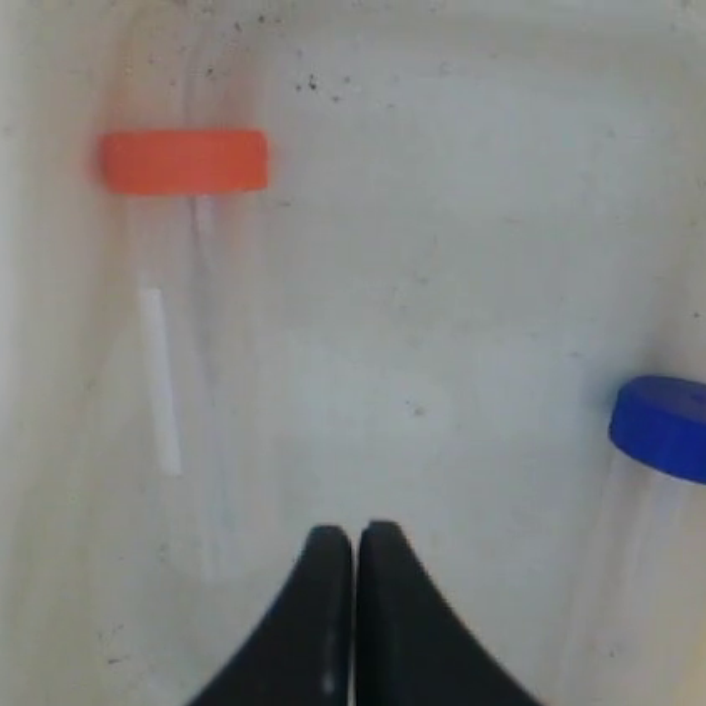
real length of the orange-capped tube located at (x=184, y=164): 0.037 m
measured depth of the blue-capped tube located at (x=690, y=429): 0.179 m
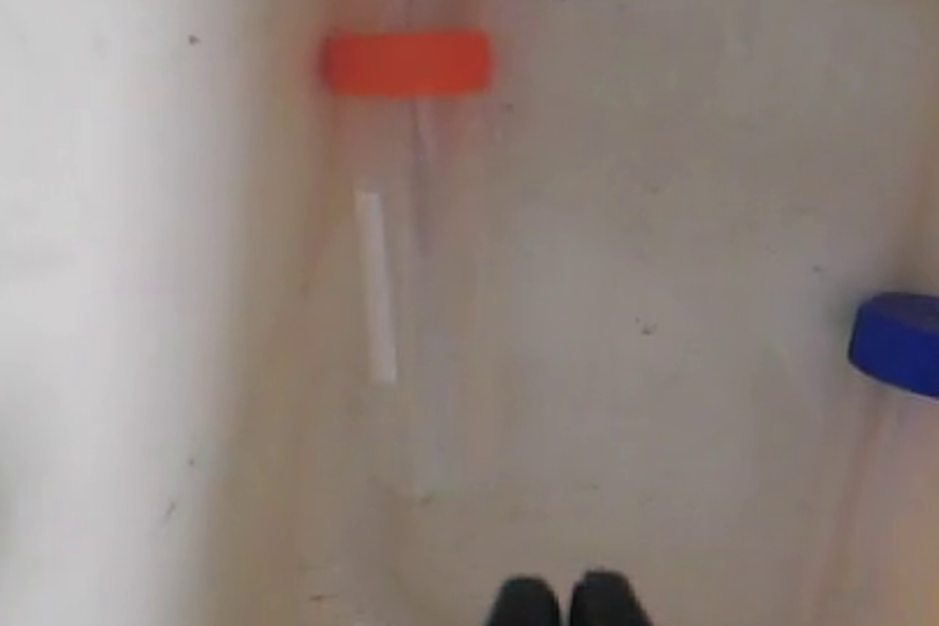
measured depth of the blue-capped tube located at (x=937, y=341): 0.235 m
